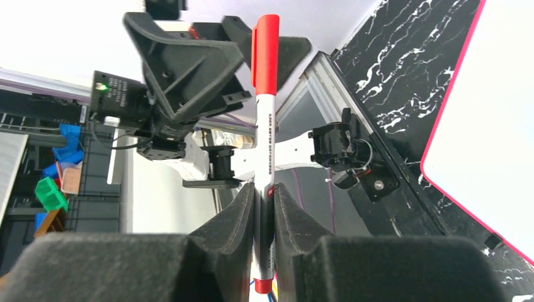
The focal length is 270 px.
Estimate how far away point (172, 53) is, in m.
0.220
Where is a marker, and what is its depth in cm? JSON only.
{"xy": [264, 62], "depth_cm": 13.6}
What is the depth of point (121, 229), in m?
2.033
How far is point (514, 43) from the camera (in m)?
0.278
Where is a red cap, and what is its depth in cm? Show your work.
Pixel: (266, 31)
Edges: (251, 54), (278, 54)
Size in pixels = 278 - 251 = 27 px
True size ≈ 1.4 cm
Depth = focal length * true size / size in pixels = 270 * 1.4 / 27 = 14.0 cm
